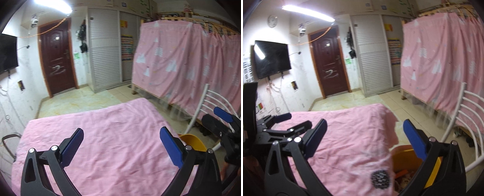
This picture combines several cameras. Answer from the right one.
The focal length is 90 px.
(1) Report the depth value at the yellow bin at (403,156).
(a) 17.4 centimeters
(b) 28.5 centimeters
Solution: b
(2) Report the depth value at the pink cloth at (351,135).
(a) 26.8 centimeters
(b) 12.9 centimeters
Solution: a
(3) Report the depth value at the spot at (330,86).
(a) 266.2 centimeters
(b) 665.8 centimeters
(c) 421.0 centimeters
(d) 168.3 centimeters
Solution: a
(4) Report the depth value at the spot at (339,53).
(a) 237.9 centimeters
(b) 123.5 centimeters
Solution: a
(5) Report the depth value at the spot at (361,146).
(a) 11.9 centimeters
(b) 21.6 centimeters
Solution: b
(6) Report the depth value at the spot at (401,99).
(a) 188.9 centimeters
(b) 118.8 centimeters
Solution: a
